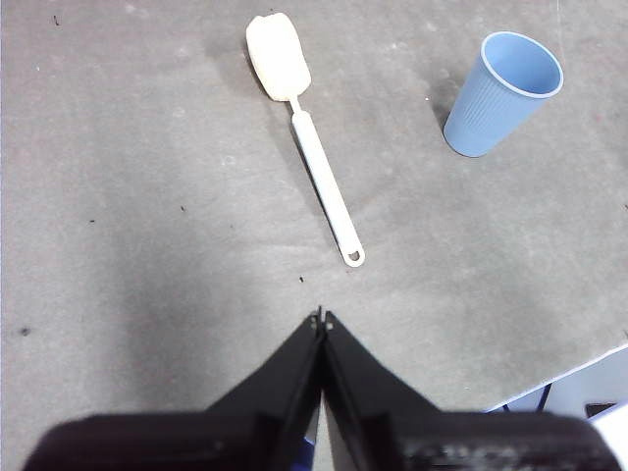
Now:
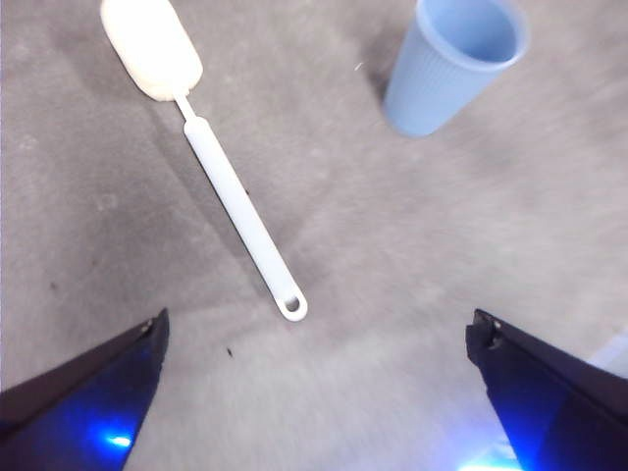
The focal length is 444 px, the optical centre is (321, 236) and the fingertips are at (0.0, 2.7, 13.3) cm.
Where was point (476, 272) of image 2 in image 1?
[504, 264]
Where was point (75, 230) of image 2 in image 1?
[203, 175]
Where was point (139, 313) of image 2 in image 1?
[240, 238]
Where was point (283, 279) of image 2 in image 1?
[349, 236]
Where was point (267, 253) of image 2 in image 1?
[341, 213]
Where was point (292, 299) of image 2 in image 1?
[354, 252]
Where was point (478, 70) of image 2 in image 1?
[524, 93]
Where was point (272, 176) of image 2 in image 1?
[349, 165]
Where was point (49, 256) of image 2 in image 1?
[183, 189]
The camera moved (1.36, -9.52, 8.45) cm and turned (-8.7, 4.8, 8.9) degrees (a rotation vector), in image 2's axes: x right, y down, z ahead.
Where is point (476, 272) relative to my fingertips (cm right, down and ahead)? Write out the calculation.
Match in image 1: (504, 264)
Lens distortion: small
Corrected for the turn = (504, 264) rotated by (8.7, -4.8, -8.9) degrees = (460, 172)
Parallax in y = 172 - 272 = -100 px
Pixels from centre = 172 - 236 = -64 px
Depth = (focal length * move down - pixels from centre * move ahead) / parallax = (444 * (-9.52) - (-64) * 8.45) / (-100) = (-4226.88 - (-540.8)) / (-100) = -3686.08 / (-100) = 36.9 cm
Right of the camera = (x - centre x) * depth / focal length = (476 - 321) * 36.9 / 444 = 12.9 cm
Down from the camera = (y - centre y) * depth / focal length = (272 - 236) * 36.9 / 444 = 3.0 cm
From the fingertips = (right, down, depth) - fingertips = (12.9, 3.0, 36.9) - (0.0, 2.7, 13.3) = (12.9, 0.3, 23.6) cm
Between the fingers? no
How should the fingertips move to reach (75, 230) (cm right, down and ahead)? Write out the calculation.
Match in image 1: (203, 175)
Lens distortion: small
Corrected for the turn = (203, 175) rotated by (8.7, -4.8, -8.9) degrees = (144, 125)
Parallax in y = 125 - 230 = -105 px
Pixels from centre = 125 - 236 = -111 px
Depth = (focal length * move down - pixels from centre * move ahead) / parallax = (444 * (-9.52) - (-111) * 8.45) / (-105) = (-4226.88 - (-937.95)) / (-105) = -3288.93 / (-105) = 31.3 cm
Right of the camera = (x - centre x) * depth / focal length = (75 - 321) * 31.3 / 444 = -17.3 cm
Down from the camera = (y - centre y) * depth / focal length = (230 - 236) * 31.3 / 444 = -0.4 cm
From the fingertips = (right, down, depth) - fingertips = (-17.3, -0.4, 31.3) - (0.0, 2.7, 13.3) = (-17.3, -3.1, 18.0) cm
Between the fingers? no
